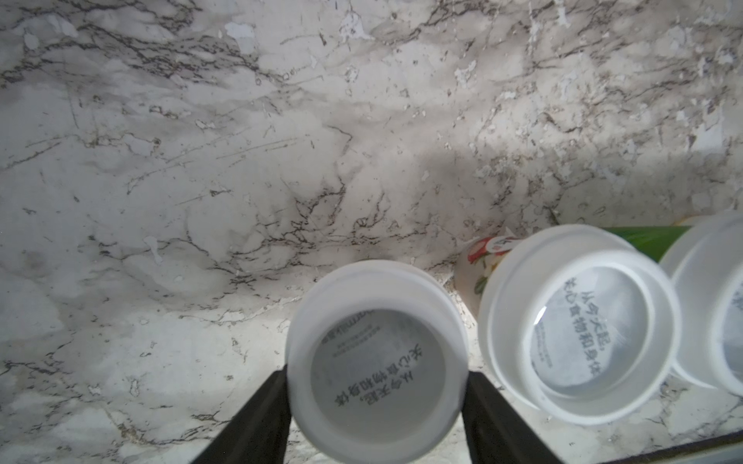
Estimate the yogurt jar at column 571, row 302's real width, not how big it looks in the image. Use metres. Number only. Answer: 0.068
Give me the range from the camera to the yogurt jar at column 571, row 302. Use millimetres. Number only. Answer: 91
